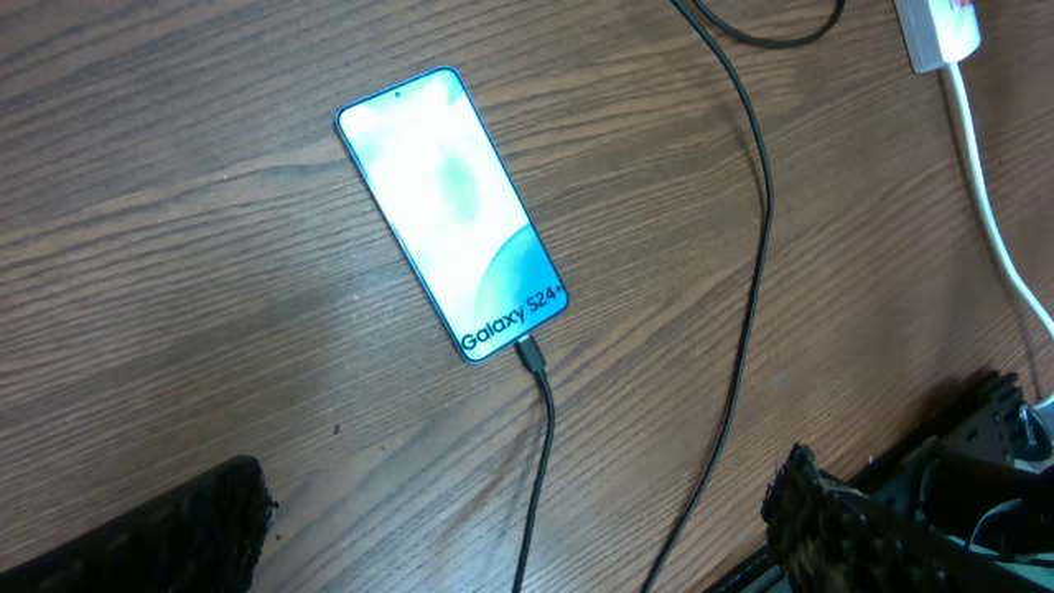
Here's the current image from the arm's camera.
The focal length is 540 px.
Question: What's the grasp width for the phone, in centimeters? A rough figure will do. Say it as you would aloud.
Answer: Seven centimetres

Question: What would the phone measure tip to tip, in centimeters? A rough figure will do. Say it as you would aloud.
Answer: Sixteen centimetres

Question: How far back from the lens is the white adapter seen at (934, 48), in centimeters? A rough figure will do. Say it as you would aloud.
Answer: Forty-four centimetres

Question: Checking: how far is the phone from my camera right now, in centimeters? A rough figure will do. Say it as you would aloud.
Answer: Twenty-nine centimetres

